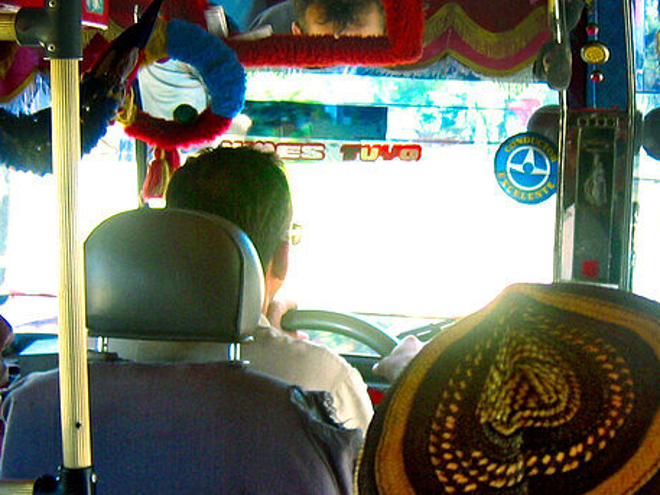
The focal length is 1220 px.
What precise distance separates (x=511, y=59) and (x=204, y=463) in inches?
109

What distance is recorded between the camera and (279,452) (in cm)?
221

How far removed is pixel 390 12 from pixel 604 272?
1311 mm

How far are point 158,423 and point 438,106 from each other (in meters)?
3.11

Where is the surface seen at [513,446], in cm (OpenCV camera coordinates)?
(11, 12, 71)

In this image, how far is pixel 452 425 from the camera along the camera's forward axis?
76 cm

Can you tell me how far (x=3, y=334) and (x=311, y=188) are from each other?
148 inches

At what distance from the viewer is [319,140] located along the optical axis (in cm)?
527

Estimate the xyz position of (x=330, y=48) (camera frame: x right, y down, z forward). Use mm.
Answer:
(7, -751, 4782)

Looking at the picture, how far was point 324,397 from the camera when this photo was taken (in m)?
2.31

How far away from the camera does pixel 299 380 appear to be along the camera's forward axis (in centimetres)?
303

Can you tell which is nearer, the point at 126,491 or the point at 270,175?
the point at 126,491

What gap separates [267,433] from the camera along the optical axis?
7.28 feet

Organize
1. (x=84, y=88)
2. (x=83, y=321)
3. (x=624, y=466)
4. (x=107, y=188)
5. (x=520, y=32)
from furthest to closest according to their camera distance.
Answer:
(x=107, y=188)
(x=520, y=32)
(x=84, y=88)
(x=83, y=321)
(x=624, y=466)

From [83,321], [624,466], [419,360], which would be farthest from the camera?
[83,321]

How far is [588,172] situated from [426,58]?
0.96 metres

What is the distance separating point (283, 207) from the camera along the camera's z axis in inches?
123

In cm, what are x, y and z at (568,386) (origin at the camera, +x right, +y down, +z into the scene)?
(15, 8, 73)

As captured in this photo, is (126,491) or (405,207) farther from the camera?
(405,207)

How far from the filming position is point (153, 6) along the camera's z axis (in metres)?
2.32

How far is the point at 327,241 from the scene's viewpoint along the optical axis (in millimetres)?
5425

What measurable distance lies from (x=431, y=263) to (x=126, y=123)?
4.91 ft

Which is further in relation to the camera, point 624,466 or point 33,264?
point 33,264
